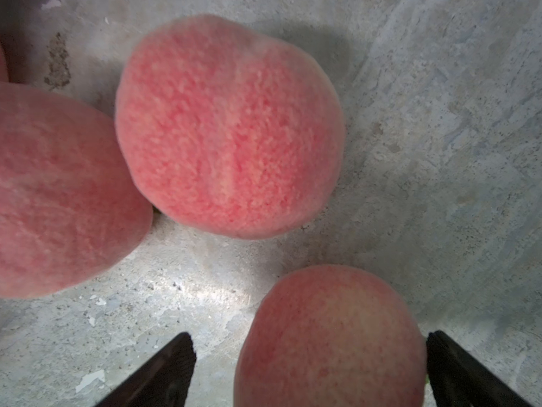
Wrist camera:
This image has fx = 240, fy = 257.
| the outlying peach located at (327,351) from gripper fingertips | 25 mm |
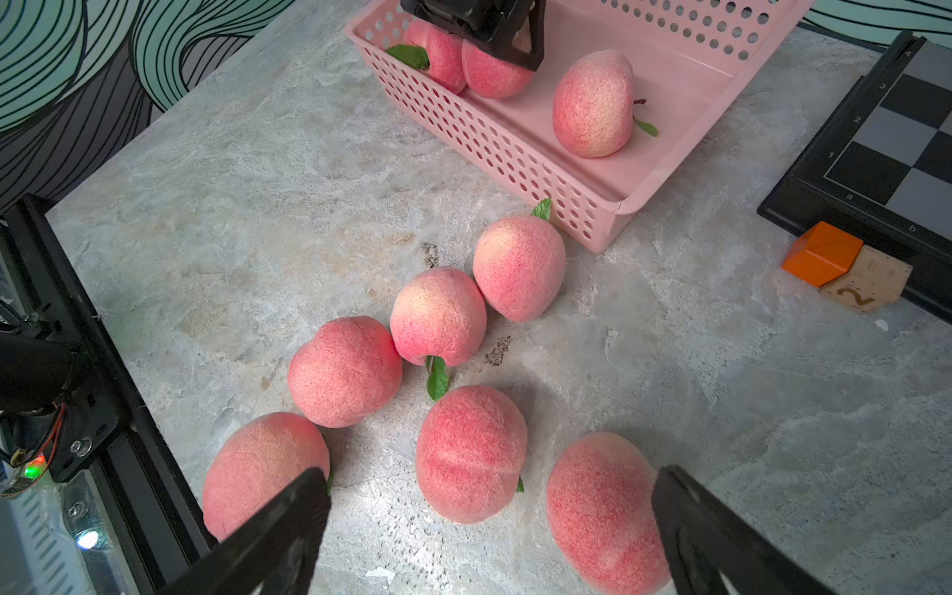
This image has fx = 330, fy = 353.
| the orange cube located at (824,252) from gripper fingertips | 300 mm |
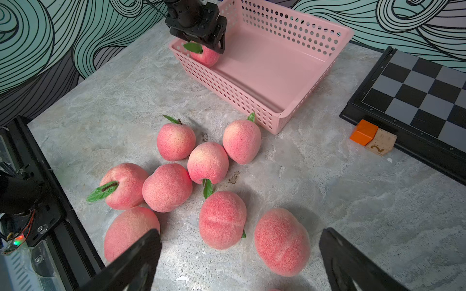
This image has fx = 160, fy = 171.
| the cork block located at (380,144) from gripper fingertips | 317 mm |
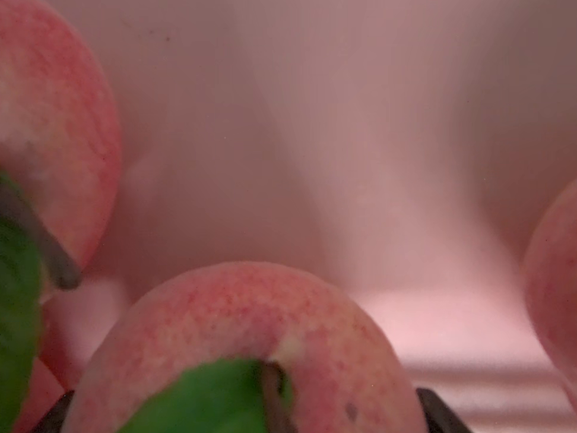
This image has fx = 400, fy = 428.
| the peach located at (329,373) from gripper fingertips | 35 mm |
